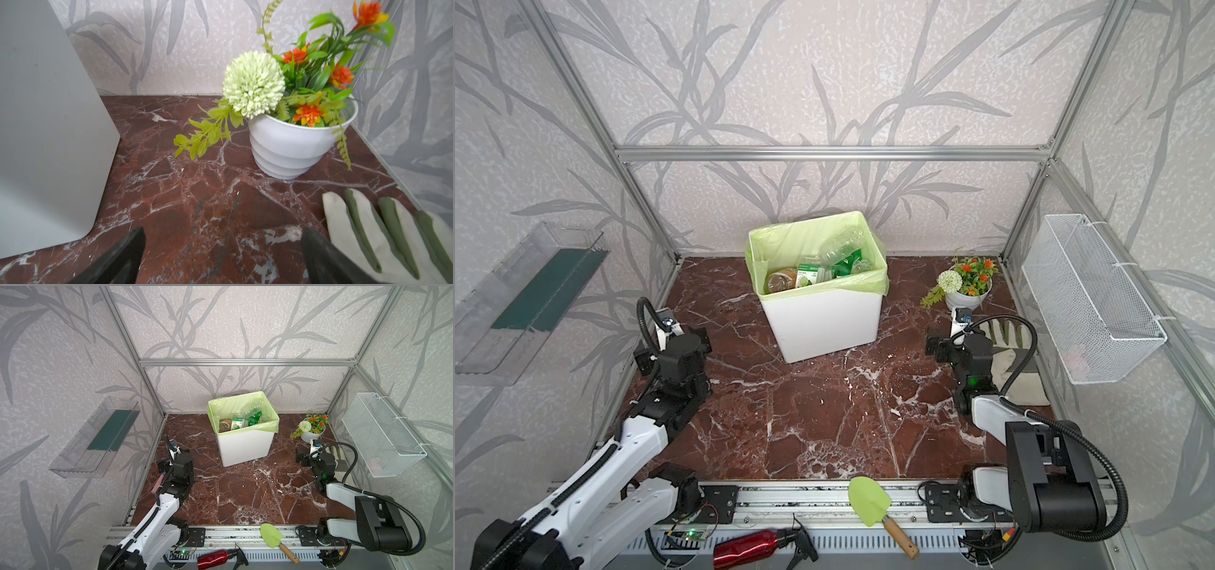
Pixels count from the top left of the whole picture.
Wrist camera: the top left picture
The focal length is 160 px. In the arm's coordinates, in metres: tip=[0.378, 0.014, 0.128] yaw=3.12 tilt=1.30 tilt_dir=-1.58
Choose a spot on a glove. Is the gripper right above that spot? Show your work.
Glove: at (382, 231)
Going straight down, the gripper lands at: (222, 278)
Offset right in the image ~ 0.194 m
Offset up in the image ~ 0.037 m
Image right, in the arm's axes = (cos(yaw), sin(yaw)) = (cos(3.12), sin(3.12)) = (-1.000, 0.022)
Image up, in the arm's axes = (-sin(yaw), cos(yaw)) = (-0.022, -1.000)
Move = offset right * image right + offset up * image up = 0.194 * (-1.000, 0.022) + 0.037 * (-0.022, -1.000) = (-0.195, -0.033) m
Goal = tip + move = (0.378, 0.014) + (-0.195, -0.033) = (0.183, -0.019) m
Distance to move = sqrt((-0.195)**2 + (-0.033)**2) = 0.198 m
Lined up (within 0.02 m)? 0.198 >= 0.02, so no
